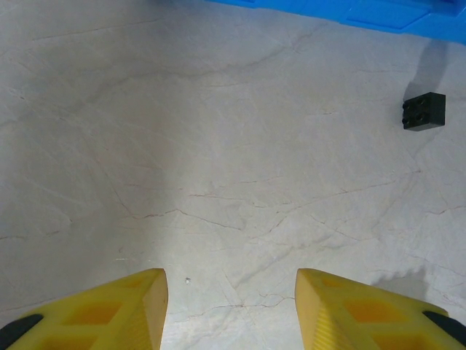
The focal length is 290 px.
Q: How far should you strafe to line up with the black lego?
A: right 19.4 centimeters
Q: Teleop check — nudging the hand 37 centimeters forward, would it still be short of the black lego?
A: nope
